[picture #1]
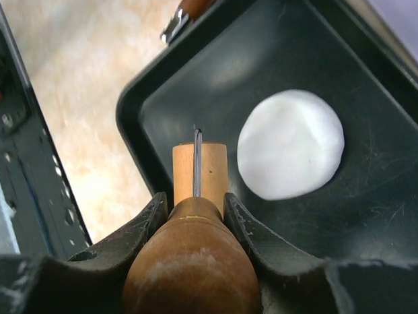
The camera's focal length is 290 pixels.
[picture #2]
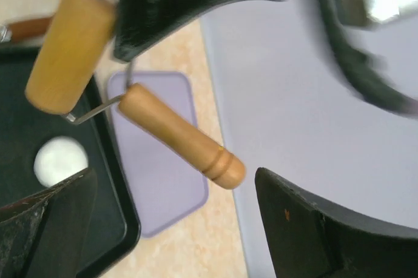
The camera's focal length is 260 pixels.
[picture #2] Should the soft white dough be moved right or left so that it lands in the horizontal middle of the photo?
right
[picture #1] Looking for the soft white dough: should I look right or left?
right
